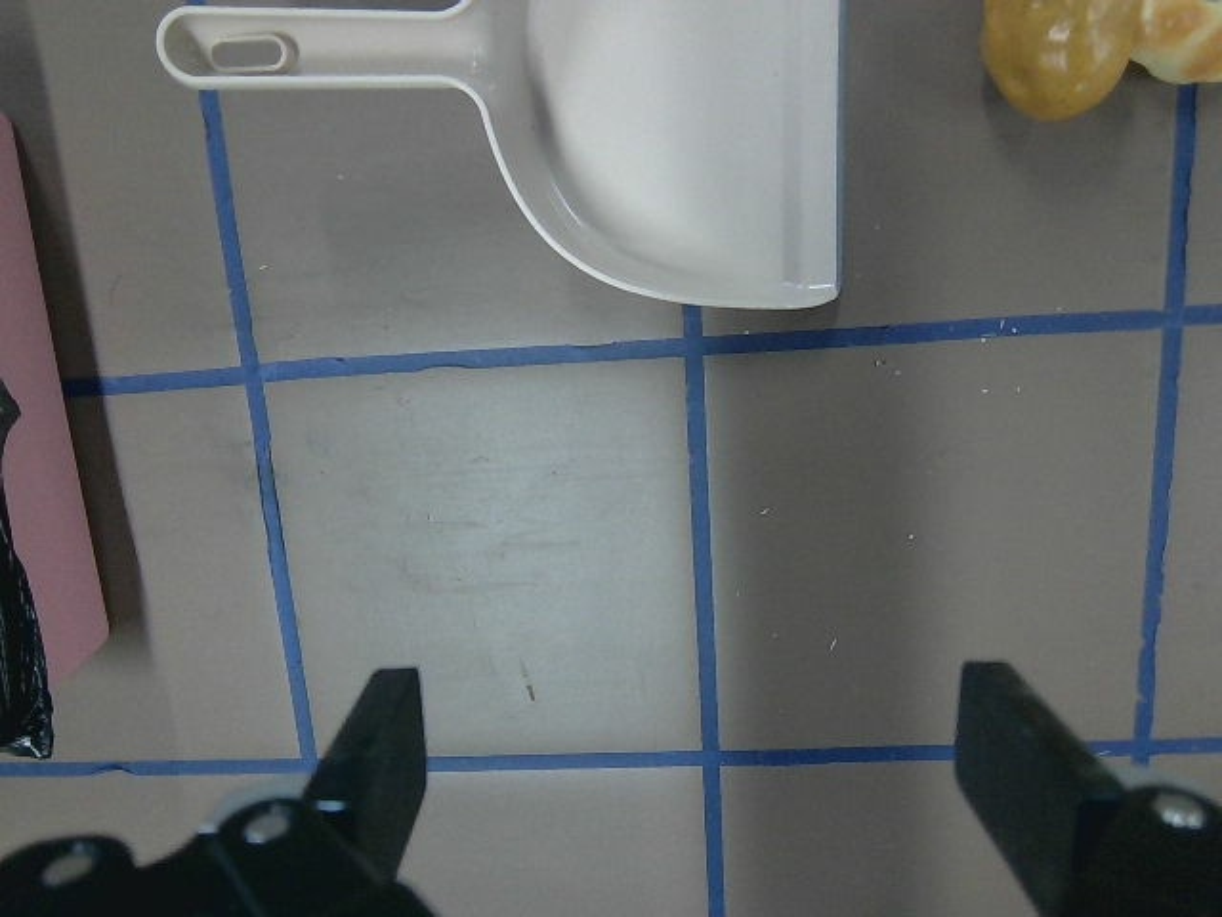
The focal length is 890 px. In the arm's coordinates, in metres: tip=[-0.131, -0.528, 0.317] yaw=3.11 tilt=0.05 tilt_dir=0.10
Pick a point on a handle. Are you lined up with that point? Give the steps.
Handle: at (210, 46)
Spot straight below the gripper: (692, 401)
Error right in the image ≈ -0.198 m
Error up in the image ≈ 0.164 m
Image right, in the arm's axes = (cos(yaw), sin(yaw)) = (cos(3.11), sin(3.11)) = (-1.000, 0.032)
Image up, in the arm's axes = (-sin(yaw), cos(yaw)) = (-0.032, -1.000)
Move = error right · image right + error up · image up = -0.198 · (-1.000, 0.032) + 0.164 · (-0.032, -1.000) = (0.193, -0.170) m
Goal = tip + move = (-0.131, -0.528) + (0.193, -0.170) = (0.062, -0.698) m
Distance to move = √(0.193² + (-0.170)²) = 0.257 m
Lined up (within 0.02 m)? 0.257 ≥ 0.02, so no
